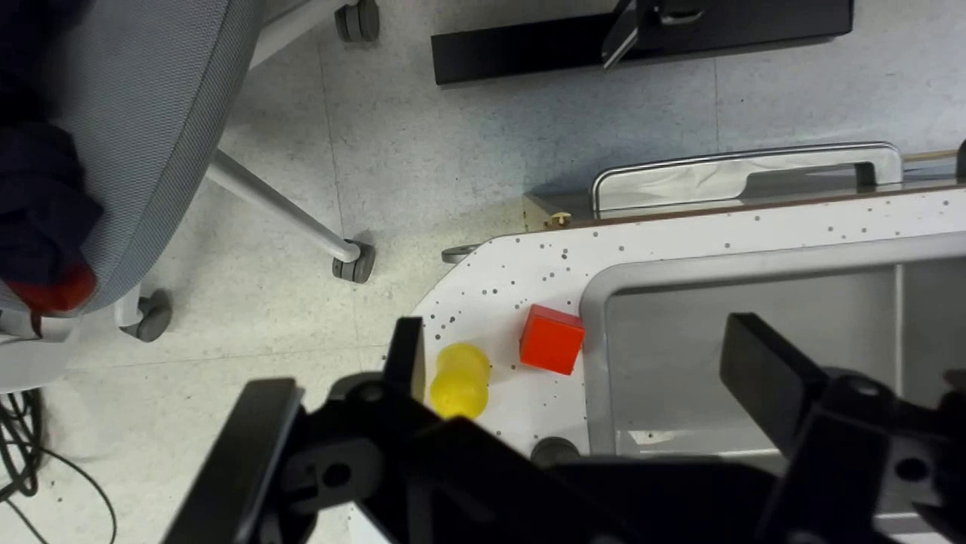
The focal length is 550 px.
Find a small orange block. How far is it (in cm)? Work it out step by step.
Location: (552, 338)
Endpoints: (543, 368), (559, 311)
Apparent span = sqrt((559 - 543)^2 + (368 - 311)^2) = 59 px
Actual span ≈ 3.3 cm
Distance = focal length * actual span / apparent span = 550 * 3.3 / 59 = 30.8 cm
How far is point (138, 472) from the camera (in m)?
1.05
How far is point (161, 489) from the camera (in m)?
1.05
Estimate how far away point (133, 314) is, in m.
0.90
